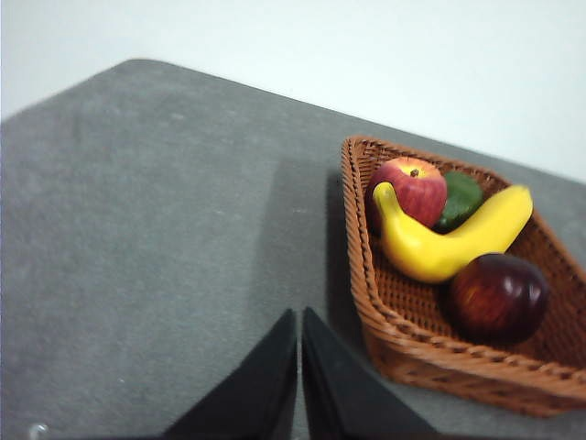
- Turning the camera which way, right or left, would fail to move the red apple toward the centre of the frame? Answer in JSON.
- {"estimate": "left"}
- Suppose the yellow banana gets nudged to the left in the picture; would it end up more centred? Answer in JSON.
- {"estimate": "yes"}
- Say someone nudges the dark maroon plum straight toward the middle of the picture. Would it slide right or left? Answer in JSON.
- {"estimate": "left"}
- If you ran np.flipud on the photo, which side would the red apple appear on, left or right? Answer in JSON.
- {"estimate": "right"}
